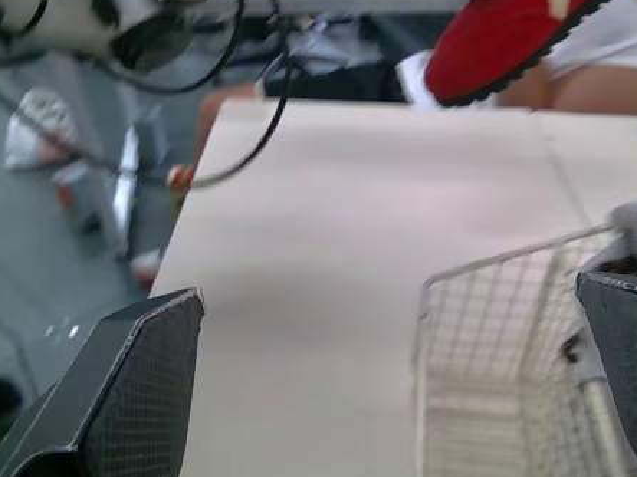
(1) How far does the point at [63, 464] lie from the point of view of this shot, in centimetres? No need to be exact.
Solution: 6
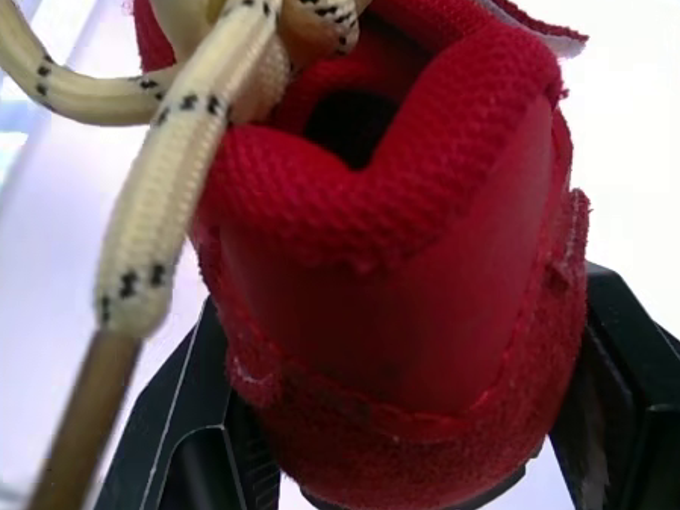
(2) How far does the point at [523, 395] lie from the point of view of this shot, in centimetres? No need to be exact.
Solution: 7
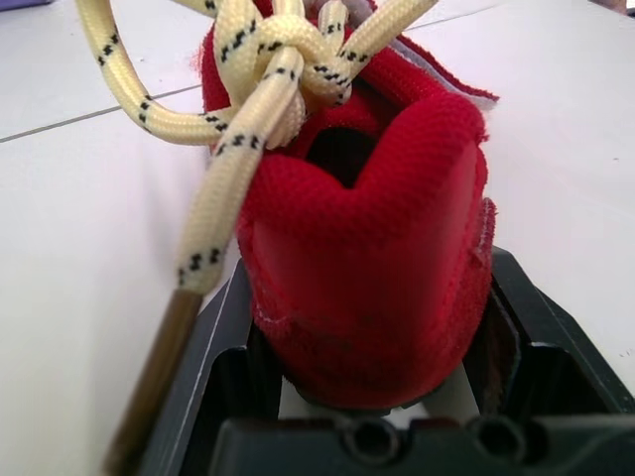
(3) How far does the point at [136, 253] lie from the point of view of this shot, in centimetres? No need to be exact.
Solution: 12
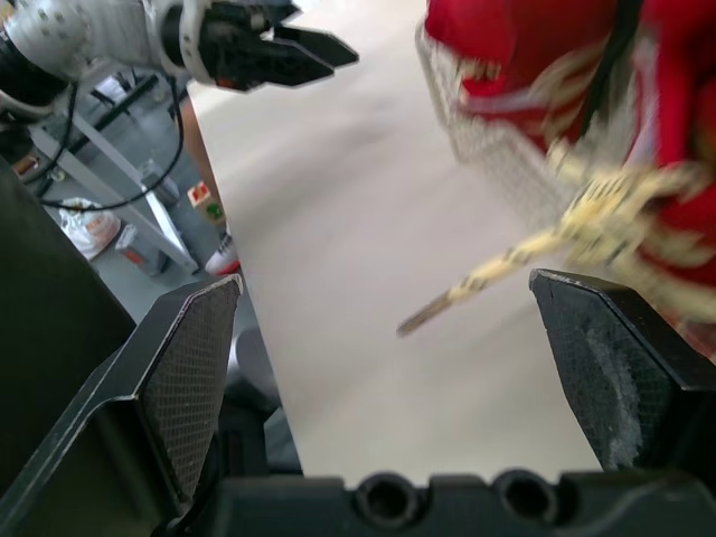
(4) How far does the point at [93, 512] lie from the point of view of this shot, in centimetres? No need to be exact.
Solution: 6
